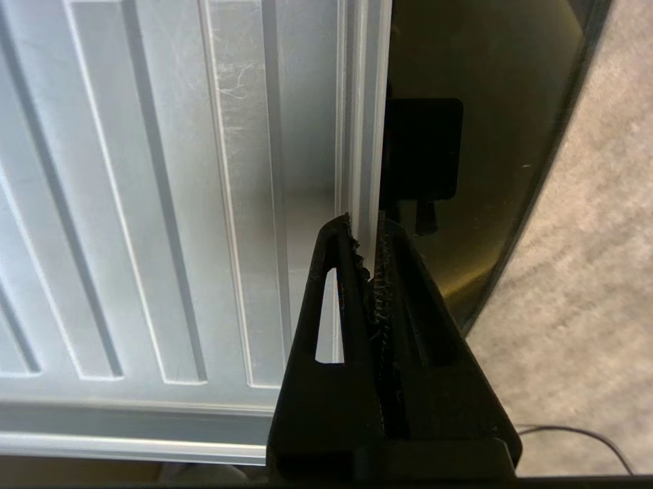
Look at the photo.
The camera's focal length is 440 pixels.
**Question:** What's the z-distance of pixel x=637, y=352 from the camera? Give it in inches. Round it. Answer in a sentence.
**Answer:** From the lens, pixel x=637, y=352 is about 28 in away.

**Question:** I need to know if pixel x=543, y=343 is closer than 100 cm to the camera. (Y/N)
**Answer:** Y

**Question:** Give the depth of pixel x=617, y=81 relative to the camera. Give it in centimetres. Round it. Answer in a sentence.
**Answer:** Relative to the camera, pixel x=617, y=81 sits at a depth of 51 cm.

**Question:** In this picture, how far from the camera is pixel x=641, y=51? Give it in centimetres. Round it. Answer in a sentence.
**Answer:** In camera coordinates, pixel x=641, y=51 has a depth of 49 cm.

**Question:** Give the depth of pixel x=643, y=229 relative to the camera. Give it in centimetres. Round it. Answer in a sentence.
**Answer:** Pixel x=643, y=229 appears at a camera distance of 60 cm.

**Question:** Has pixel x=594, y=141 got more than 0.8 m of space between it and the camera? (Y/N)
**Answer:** N

